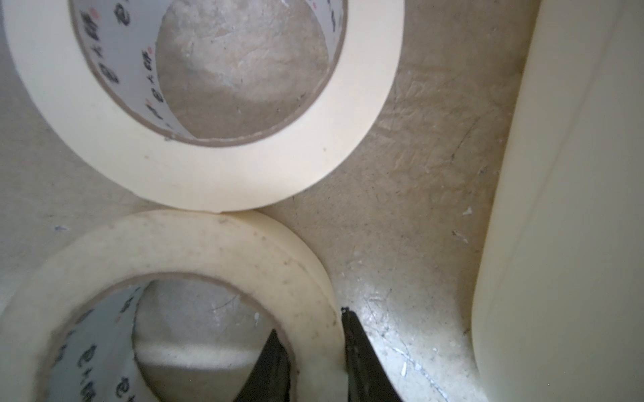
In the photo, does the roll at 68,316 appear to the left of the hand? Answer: yes
